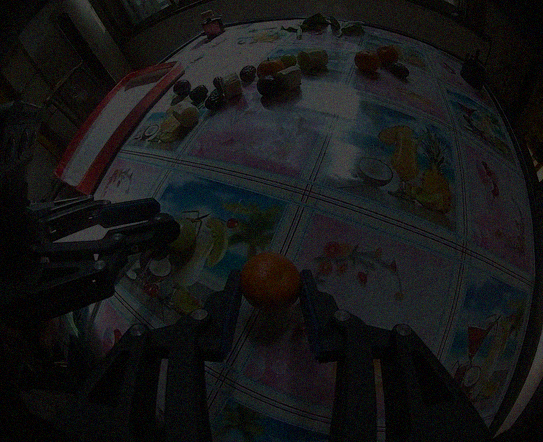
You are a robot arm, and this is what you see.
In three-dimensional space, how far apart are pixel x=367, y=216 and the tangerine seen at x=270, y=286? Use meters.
0.091
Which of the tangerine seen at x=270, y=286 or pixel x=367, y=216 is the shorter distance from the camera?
tangerine seen at x=270, y=286
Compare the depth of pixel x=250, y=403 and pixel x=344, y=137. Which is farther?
pixel x=344, y=137
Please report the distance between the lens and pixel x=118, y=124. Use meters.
0.231
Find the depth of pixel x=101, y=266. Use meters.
0.075
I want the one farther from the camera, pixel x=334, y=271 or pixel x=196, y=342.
pixel x=334, y=271
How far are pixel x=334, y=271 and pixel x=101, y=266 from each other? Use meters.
0.140
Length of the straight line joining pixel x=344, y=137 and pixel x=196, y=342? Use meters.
0.191
